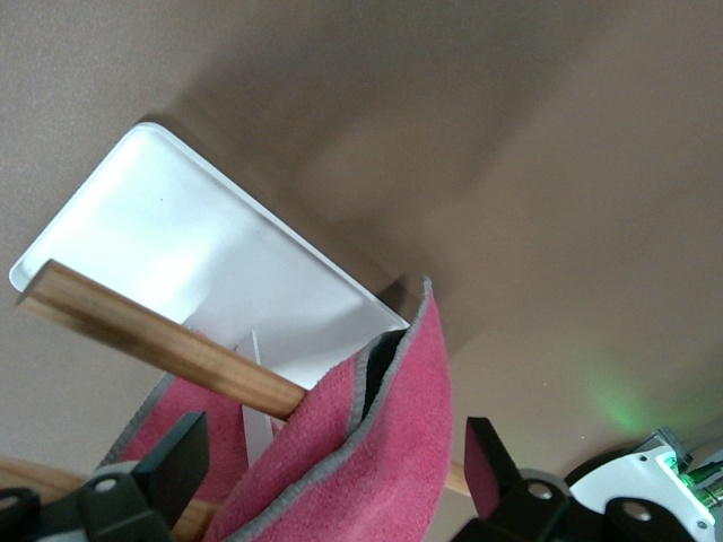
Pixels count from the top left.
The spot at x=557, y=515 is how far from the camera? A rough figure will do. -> 0.10 metres
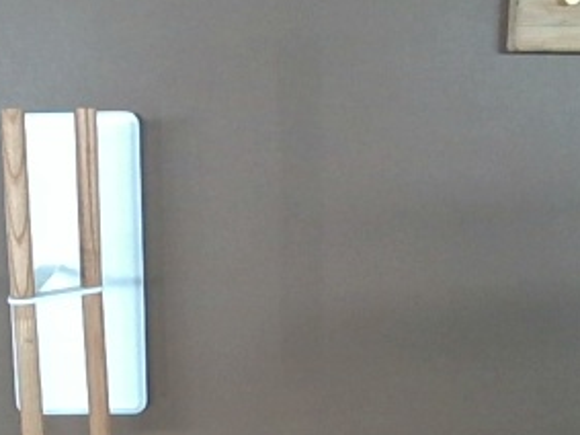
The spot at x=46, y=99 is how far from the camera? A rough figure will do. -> 0.60 metres
